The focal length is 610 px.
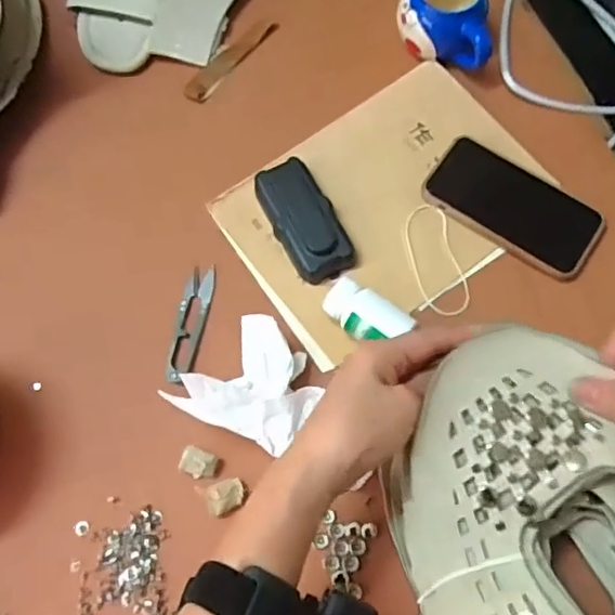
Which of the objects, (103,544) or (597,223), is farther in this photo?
(597,223)

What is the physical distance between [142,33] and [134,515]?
434 millimetres

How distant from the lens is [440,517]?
364 mm

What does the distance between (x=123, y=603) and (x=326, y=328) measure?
9.69 inches

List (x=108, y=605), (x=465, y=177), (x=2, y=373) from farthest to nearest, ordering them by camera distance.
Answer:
(x=465, y=177) → (x=2, y=373) → (x=108, y=605)

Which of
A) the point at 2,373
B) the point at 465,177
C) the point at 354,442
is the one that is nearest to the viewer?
the point at 354,442

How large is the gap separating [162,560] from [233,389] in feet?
0.428

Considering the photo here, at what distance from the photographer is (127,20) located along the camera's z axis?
0.583 meters

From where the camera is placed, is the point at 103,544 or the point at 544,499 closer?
the point at 544,499

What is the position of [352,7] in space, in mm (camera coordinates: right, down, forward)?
(45, -299, 612)

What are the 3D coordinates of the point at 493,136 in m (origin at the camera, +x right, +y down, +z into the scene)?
(0.168, -0.154, 0.554)

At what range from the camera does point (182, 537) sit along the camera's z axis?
0.440 meters

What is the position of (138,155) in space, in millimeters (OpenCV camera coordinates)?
(-153, -138, 556)

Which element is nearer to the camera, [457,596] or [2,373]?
[457,596]

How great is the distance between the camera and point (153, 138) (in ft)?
1.837

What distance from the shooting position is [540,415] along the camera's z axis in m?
0.367

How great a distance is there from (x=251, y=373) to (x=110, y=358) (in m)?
0.125

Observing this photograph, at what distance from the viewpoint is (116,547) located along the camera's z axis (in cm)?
44.0

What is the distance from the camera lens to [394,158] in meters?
0.535

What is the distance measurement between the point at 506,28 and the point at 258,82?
0.243 m

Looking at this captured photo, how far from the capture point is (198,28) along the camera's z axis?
1.928 feet

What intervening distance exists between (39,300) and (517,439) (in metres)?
0.392

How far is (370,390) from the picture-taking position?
343mm
